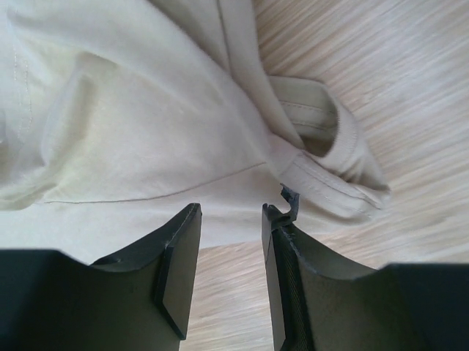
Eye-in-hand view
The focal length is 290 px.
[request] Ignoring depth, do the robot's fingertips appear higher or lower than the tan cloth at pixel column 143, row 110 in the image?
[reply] lower
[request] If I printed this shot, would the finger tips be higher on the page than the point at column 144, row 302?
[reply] yes
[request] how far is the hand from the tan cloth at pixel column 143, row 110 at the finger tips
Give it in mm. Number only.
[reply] 81
